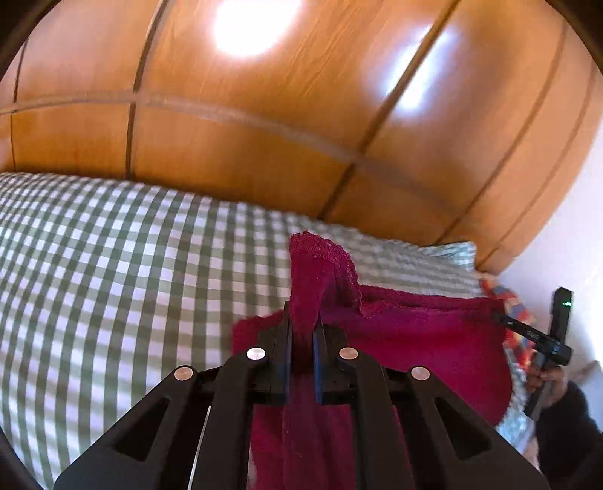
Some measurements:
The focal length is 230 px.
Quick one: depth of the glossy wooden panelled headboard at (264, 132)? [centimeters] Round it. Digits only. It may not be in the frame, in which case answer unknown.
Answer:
36
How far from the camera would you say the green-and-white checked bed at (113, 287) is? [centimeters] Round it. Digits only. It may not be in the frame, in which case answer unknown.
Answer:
19
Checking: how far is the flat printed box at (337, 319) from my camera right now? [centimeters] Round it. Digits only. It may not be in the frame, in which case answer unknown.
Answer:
unknown
